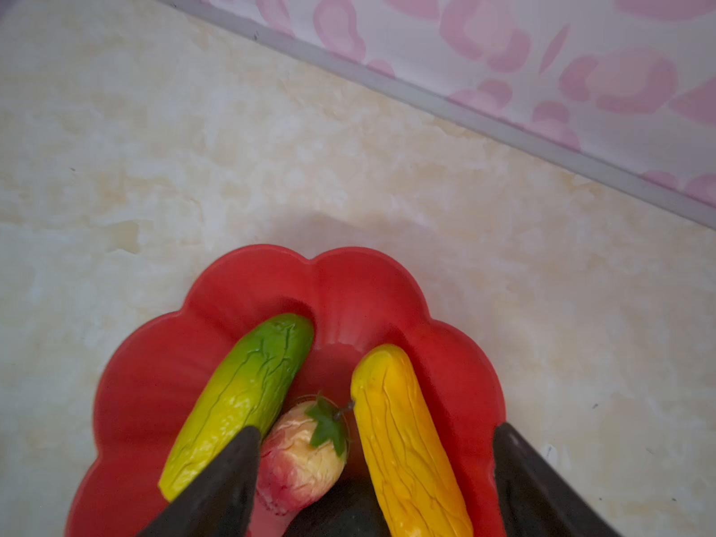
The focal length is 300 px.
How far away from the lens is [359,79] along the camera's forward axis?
0.302 meters

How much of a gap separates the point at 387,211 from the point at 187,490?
222 mm

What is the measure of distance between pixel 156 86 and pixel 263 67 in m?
0.106

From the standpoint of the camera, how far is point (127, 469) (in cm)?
19.2

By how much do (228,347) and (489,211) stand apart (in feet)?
0.762

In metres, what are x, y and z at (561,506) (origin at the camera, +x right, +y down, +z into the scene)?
(0.042, 0.045, 0.059)

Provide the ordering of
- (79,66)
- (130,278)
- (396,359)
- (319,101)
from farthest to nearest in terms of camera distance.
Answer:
(79,66) > (319,101) > (130,278) > (396,359)

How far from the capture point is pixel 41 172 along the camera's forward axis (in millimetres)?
293

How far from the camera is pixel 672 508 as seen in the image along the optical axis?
0.643ft

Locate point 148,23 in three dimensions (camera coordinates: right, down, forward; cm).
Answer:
(-21.9, -24.1, 32.9)

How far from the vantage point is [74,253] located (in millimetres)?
272

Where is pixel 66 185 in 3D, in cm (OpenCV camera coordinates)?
(-26.4, -7.1, 28.8)

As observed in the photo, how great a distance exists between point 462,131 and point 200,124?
0.810ft

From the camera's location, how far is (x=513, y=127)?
0.281 meters

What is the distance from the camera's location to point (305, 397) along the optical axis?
0.749ft

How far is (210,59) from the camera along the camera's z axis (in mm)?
313

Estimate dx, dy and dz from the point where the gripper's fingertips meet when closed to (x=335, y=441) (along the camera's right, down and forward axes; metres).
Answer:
(-0.017, 0.049, 0.090)

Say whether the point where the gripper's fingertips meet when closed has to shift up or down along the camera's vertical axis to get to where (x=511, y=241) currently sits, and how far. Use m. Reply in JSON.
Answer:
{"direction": "up", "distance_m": 0.071}

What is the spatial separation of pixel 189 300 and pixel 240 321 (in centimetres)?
3.6

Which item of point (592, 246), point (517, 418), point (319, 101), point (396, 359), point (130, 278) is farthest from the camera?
point (319, 101)

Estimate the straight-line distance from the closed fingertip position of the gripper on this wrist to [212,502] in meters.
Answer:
0.044

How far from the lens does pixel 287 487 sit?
0.177 metres

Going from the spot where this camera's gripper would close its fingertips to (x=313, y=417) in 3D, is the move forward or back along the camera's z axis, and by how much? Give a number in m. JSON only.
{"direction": "forward", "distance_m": 0.093}

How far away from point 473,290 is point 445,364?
0.240 ft

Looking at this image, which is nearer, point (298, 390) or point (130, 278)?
point (298, 390)

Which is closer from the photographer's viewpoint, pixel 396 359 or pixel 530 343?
pixel 396 359
